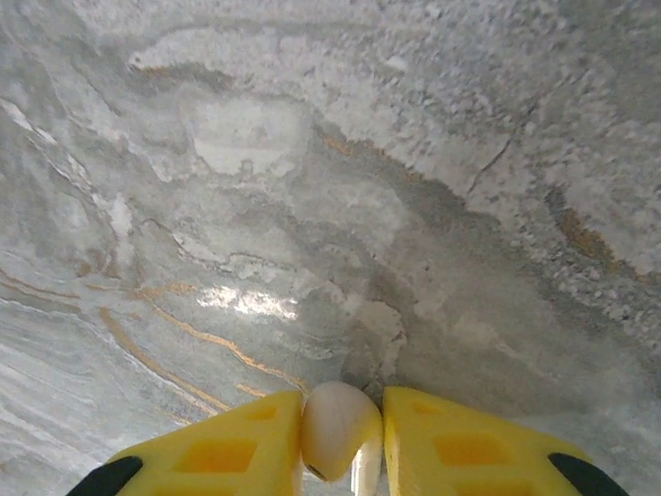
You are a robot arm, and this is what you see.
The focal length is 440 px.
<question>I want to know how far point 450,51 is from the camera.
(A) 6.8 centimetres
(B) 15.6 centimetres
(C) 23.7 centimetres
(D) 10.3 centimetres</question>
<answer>(A) 6.8 centimetres</answer>
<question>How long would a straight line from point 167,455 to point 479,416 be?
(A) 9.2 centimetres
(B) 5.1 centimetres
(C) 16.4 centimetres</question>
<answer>(B) 5.1 centimetres</answer>
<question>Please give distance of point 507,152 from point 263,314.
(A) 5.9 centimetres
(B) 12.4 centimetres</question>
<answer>(A) 5.9 centimetres</answer>
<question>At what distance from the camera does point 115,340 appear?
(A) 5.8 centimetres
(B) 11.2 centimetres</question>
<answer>(B) 11.2 centimetres</answer>
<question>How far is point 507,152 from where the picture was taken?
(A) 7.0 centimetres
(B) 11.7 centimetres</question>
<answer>(A) 7.0 centimetres</answer>
